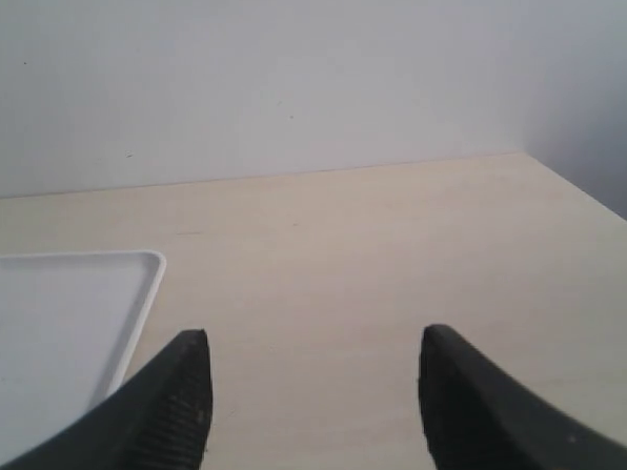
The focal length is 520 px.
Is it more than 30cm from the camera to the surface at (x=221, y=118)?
Yes.

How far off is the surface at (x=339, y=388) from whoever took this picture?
37.3cm.

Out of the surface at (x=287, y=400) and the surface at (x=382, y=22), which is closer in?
The surface at (x=287, y=400).

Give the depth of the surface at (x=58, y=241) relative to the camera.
56.1cm.

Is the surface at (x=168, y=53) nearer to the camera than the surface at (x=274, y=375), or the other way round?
The surface at (x=274, y=375).

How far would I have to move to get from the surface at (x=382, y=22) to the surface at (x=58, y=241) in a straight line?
44.4cm.

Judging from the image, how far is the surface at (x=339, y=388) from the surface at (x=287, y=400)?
3.8cm.

